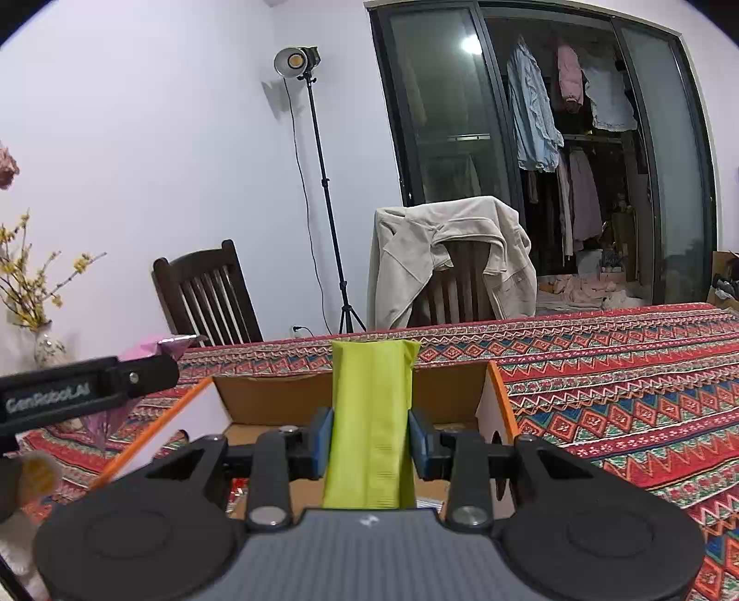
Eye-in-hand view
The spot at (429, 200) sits 186 cm from the camera.
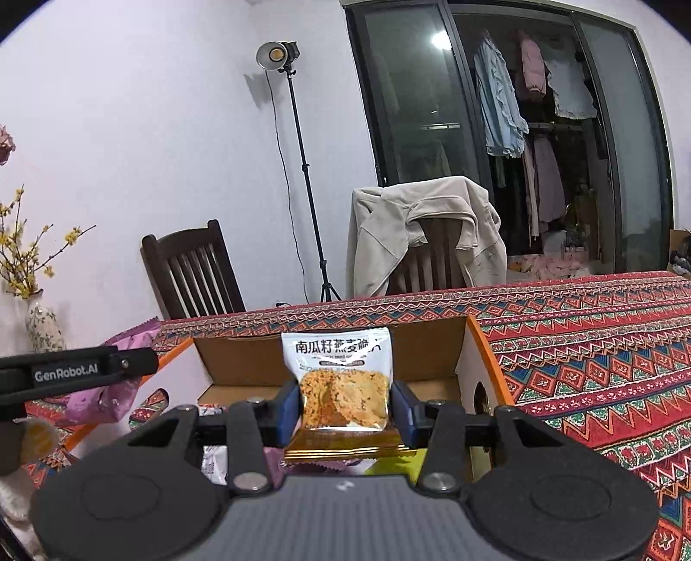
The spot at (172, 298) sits 84 cm from the camera.
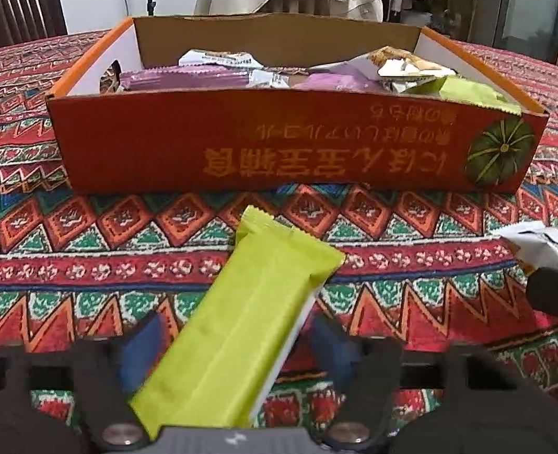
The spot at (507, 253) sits 21 cm from the camera.
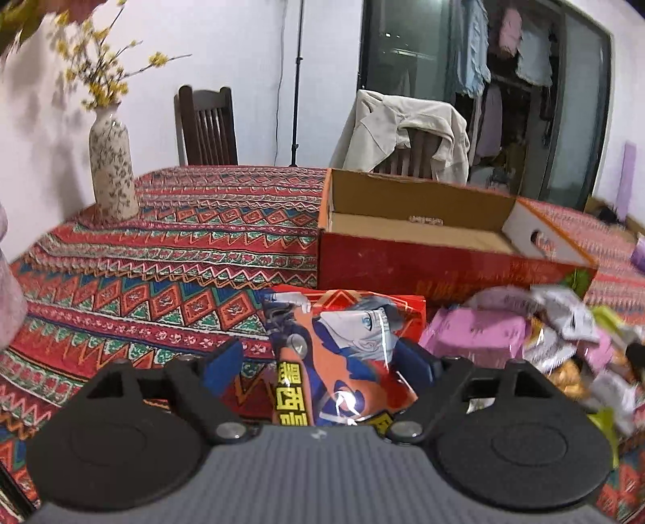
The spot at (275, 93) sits 156 cm from the camera.
